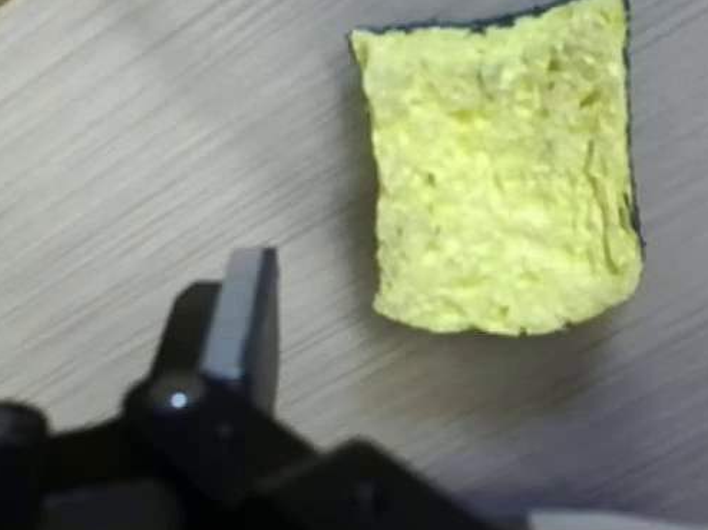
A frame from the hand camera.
I need the width of the sponge. Round it. 0.05 meters
Give the depth of the sponge relative to the camera. Round it. 0.20 meters
